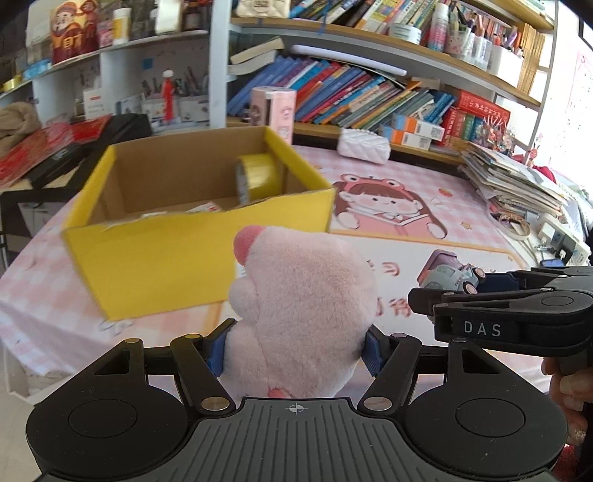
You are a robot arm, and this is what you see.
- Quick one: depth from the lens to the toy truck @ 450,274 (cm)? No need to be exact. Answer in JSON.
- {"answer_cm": 18}
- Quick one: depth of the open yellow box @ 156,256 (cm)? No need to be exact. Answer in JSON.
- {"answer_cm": 21}
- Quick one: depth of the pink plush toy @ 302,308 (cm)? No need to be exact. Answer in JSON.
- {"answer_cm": 11}
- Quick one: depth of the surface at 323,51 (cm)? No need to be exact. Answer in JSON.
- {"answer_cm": 55}
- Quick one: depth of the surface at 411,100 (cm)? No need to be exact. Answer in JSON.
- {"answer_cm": 64}
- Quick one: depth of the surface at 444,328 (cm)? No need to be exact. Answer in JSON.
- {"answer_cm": 14}
